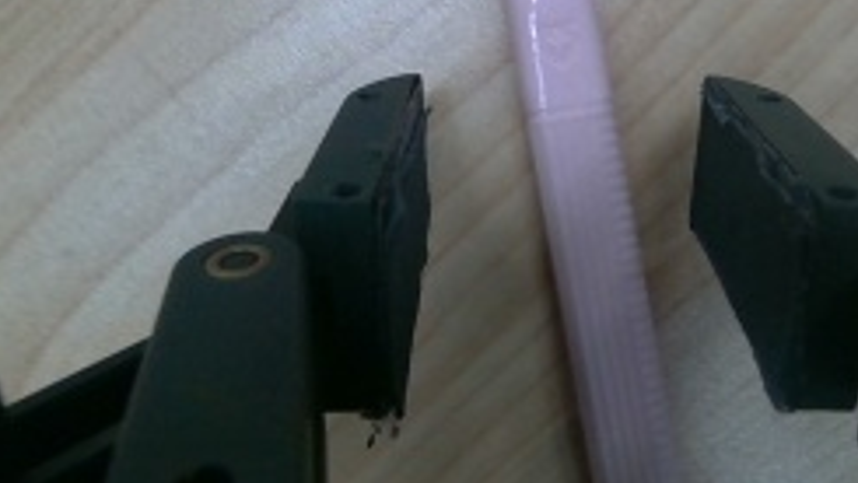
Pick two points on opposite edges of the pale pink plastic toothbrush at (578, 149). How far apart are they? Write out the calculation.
Real size ≈ 1.2 cm
Edge pixels: (536, 157), (616, 143)
Size in pixels = √((616 − 536)² + (157 − 143)²) = 81 px
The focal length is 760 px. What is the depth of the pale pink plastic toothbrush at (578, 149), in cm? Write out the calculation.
Depth = focal length × real size / size in pixels = 760 × 1.2 / 81 = 11.3 cm
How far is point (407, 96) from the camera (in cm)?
9.4
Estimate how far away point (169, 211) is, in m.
0.114
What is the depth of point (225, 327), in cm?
6.3
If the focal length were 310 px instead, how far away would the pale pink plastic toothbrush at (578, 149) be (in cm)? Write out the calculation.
Depth = focal length × real size / size in pixels = 310 × 1.2 / 81 = 4.6 cm
